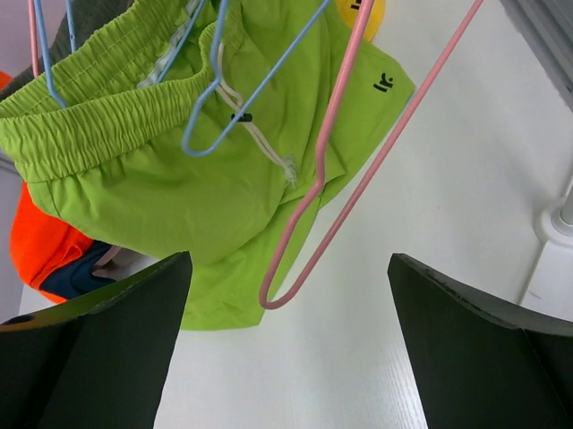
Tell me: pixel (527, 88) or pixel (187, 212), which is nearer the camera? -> pixel (187, 212)
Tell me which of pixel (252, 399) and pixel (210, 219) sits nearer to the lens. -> pixel (210, 219)
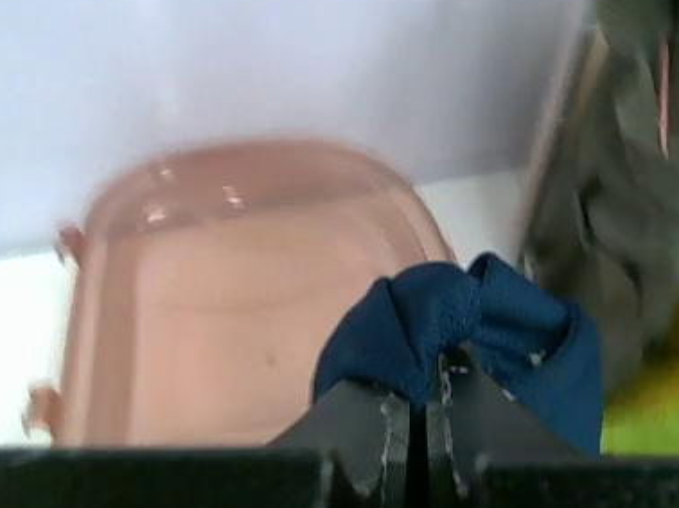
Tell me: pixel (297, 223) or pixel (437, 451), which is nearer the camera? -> pixel (437, 451)
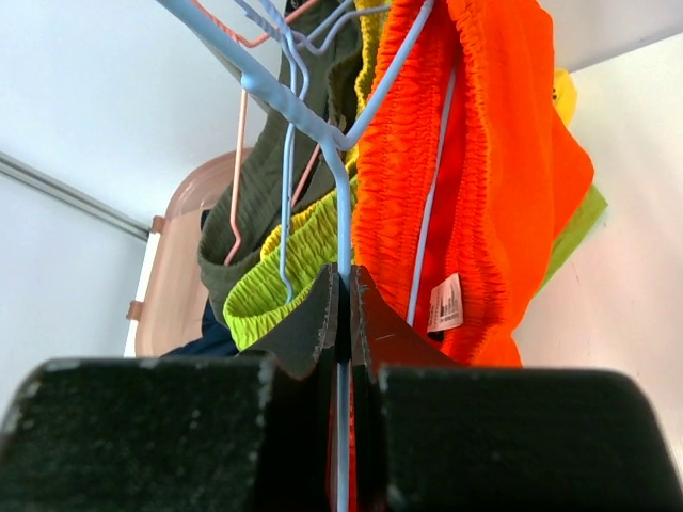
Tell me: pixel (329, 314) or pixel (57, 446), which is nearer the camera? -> pixel (57, 446)
